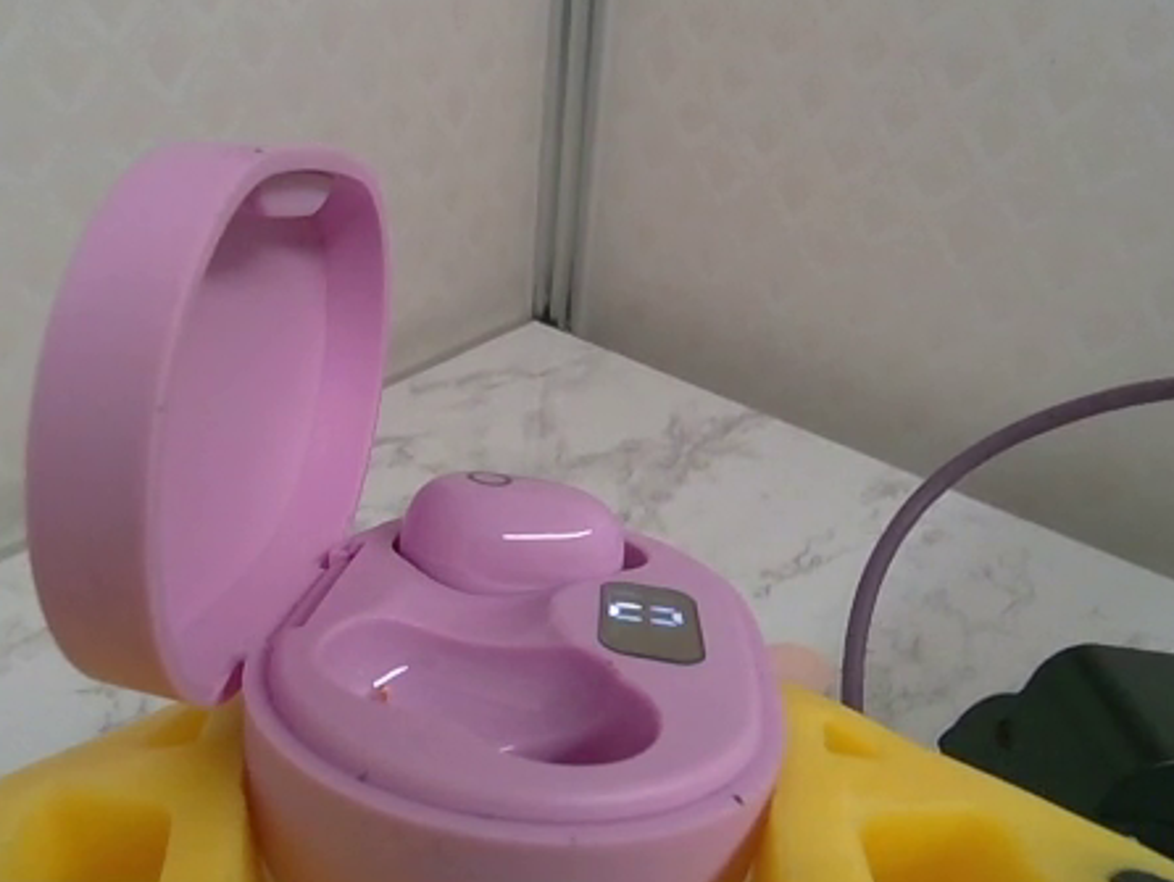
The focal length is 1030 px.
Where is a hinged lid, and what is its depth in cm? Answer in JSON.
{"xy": [211, 351], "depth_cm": 8.6}
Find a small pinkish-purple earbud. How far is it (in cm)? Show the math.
Position in the image: (483, 530)
Edge pixels: (401, 533), (622, 533)
Size in the image = 622 − 401 = 221 px
Real size ≈ 2.1 cm
Depth = focal length × real size ÷ size in the image = 1030 × 2.1 ÷ 221 = 9.8 cm
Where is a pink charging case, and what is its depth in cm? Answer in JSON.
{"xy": [517, 720], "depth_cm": 7.6}
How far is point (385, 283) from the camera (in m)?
0.106
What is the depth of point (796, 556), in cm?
64.5
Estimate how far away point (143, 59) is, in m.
0.585
